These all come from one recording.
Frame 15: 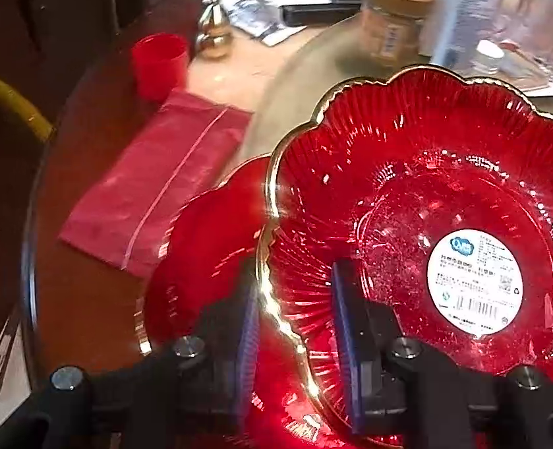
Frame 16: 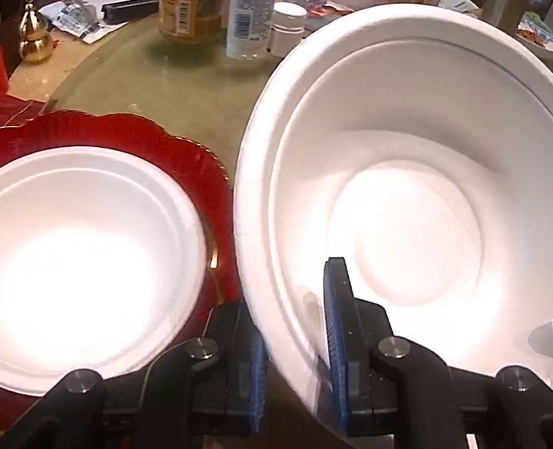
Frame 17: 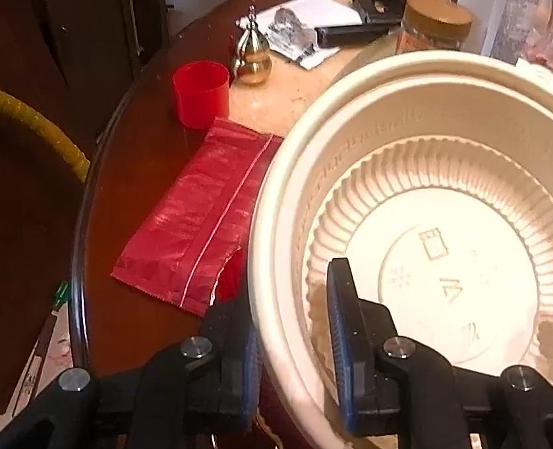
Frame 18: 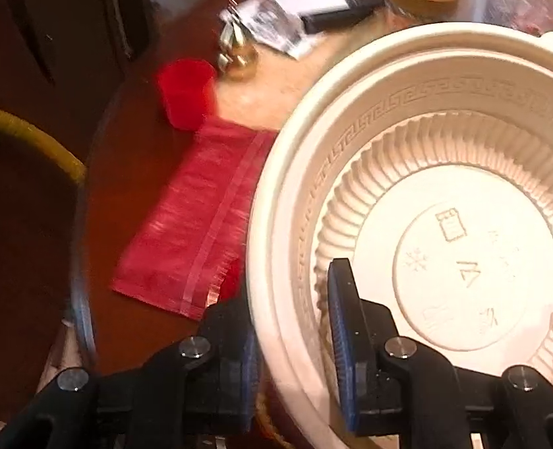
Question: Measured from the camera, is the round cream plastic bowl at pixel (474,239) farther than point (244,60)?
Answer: No

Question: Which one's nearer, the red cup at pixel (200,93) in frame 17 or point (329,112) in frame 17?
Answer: Point (329,112) in frame 17

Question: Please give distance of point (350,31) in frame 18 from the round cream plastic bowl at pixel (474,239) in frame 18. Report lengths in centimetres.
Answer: About 39.0 centimeters

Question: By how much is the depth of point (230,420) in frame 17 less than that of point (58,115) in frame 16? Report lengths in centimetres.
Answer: 14.0 centimeters

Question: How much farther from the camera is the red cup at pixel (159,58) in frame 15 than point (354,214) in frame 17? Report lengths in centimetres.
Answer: 20.7 centimeters

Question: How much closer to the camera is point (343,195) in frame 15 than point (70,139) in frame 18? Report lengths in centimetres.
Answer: 95.3 centimeters

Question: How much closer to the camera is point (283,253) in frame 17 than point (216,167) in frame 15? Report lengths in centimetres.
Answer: 20.1 centimeters

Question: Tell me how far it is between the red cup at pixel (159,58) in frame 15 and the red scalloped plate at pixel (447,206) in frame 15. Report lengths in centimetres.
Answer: About 30.2 centimeters

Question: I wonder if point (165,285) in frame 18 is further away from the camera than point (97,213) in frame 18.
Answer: No

